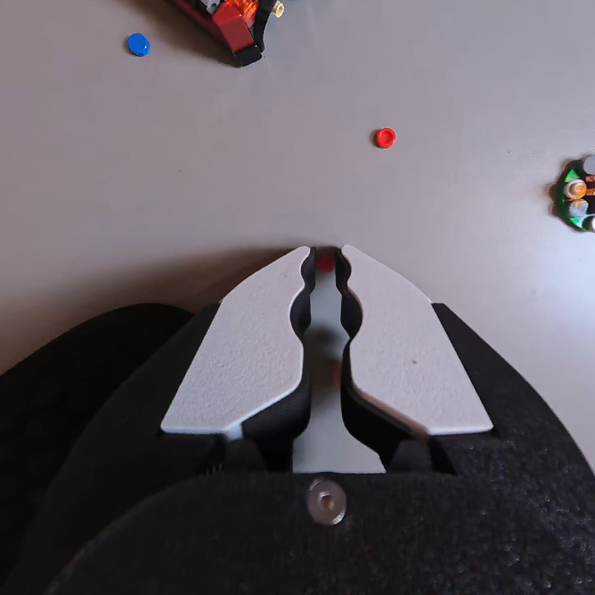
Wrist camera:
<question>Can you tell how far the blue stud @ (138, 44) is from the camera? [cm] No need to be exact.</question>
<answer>Approximately 14 centimetres.</answer>
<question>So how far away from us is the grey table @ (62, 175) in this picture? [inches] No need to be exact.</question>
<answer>Estimated at 6 inches.</answer>
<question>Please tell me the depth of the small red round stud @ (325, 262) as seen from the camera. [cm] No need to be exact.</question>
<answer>It's about 15 centimetres away.</answer>
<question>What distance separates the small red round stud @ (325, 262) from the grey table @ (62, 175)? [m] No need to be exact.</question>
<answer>Around 0.12 metres.</answer>
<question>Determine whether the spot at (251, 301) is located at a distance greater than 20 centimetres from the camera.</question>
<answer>No</answer>
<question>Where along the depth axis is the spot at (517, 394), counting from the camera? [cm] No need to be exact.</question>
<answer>Roughly 7 centimetres from the viewpoint.</answer>
